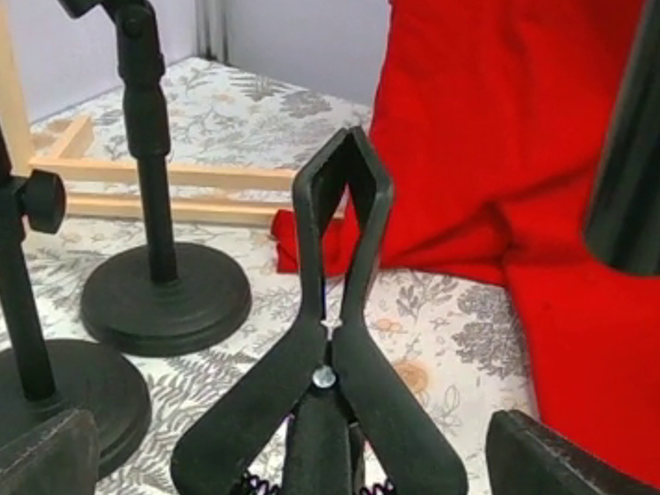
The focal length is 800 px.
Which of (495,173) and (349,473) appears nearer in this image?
(349,473)

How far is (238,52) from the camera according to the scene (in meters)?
0.970

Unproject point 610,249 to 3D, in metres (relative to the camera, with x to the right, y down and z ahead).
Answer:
(0.083, 0.001, 0.238)

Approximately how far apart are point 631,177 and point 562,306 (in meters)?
0.312

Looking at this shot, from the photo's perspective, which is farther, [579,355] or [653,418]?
[579,355]

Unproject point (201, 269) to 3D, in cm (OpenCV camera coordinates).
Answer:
(-8.5, 1.5, 52.4)

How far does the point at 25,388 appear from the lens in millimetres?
405

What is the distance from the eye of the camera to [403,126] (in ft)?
1.848

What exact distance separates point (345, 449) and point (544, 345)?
1.221 ft

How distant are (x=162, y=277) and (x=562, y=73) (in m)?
0.302

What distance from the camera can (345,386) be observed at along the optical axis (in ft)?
0.450

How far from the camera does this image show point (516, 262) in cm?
55.5

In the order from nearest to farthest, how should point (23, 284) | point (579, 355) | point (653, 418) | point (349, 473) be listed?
point (349, 473), point (23, 284), point (653, 418), point (579, 355)

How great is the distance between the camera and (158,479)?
0.396 meters

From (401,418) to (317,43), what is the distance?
31.77 inches

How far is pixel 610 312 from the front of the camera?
0.514m

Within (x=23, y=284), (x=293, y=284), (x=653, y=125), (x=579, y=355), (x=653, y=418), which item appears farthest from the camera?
(x=293, y=284)

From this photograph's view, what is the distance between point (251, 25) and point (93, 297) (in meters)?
0.530

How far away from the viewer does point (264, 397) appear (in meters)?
0.136

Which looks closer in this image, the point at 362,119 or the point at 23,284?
the point at 23,284

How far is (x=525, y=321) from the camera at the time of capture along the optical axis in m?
0.502

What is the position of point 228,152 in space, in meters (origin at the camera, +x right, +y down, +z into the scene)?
(-0.089, -0.082, 0.711)

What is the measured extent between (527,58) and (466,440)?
270 millimetres
